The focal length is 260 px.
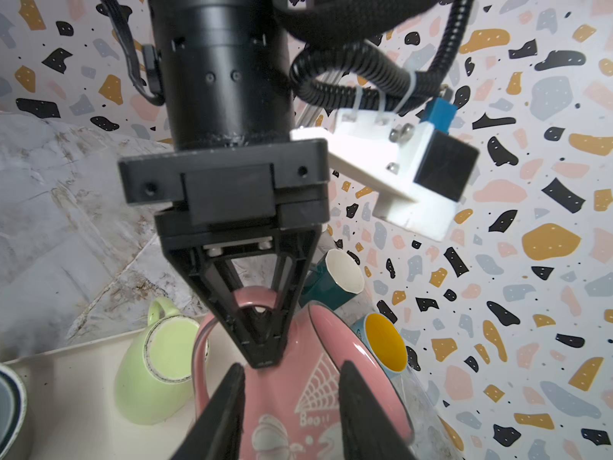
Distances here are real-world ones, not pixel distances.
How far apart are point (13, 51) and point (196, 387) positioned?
601mm

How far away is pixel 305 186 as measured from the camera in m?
0.092

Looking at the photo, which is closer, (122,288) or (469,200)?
(122,288)

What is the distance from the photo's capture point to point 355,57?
0.095 m

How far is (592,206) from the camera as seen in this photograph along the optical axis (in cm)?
41.1

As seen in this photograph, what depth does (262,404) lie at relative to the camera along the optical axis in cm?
13.4

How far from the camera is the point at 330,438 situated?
120 millimetres

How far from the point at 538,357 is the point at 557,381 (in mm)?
35

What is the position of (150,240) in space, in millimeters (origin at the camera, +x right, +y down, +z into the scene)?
(-249, 15, 396)

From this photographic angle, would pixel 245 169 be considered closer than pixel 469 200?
Yes

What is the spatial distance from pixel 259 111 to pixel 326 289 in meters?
0.363

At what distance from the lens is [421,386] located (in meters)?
0.576

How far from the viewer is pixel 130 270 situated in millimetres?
351

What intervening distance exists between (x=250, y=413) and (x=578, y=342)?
534 mm

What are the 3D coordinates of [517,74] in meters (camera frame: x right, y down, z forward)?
(0.360, -0.251, 0.464)

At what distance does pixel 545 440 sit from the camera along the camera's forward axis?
0.446 m

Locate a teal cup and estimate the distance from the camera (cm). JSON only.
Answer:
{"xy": [332, 279], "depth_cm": 41.8}

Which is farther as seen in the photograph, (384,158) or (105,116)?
(105,116)
